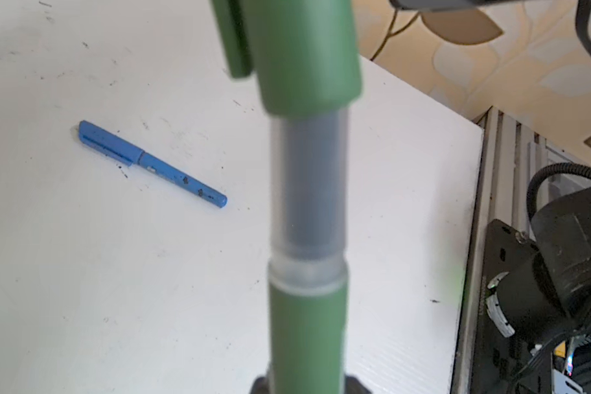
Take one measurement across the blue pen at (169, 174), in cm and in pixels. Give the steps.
Real span ≈ 13.7 cm
Endpoints: (79, 128), (225, 203)
Apparent span = sqrt((225 - 79)^2 + (203 - 128)^2) = 164 px
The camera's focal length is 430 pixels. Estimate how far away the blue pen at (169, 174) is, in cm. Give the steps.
Distance = focal length * real span / apparent span = 430 * 13.7 / 164 = 35.9 cm
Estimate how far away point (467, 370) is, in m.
0.36
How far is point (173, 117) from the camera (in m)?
0.42
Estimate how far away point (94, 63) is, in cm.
42.8
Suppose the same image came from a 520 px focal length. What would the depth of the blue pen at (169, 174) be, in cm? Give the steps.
Distance = focal length * real span / apparent span = 520 * 13.7 / 164 = 43.4 cm
